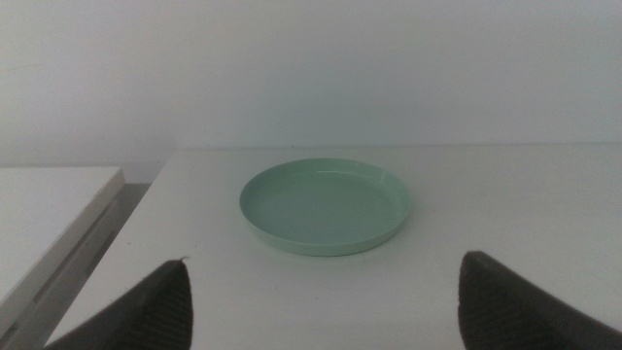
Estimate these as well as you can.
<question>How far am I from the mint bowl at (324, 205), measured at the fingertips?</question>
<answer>364 millimeters from the fingertips.</answer>
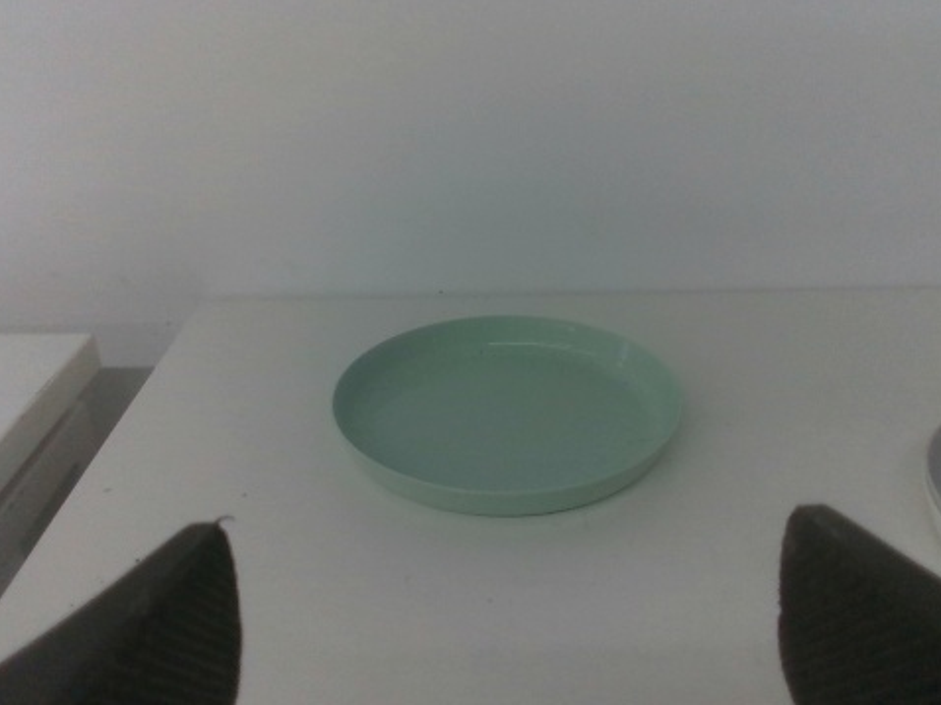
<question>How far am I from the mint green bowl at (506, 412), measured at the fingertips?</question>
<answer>364 millimeters from the fingertips.</answer>
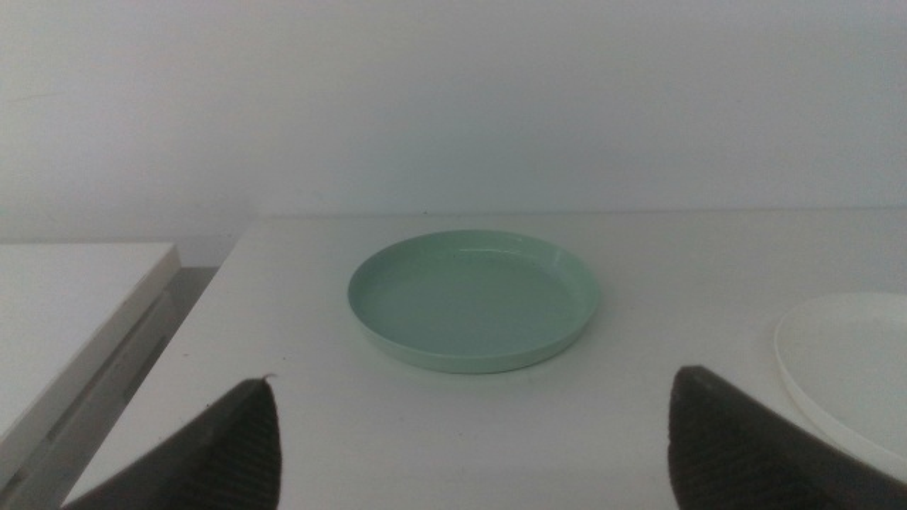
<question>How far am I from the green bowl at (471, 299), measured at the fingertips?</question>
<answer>364 millimeters from the fingertips.</answer>
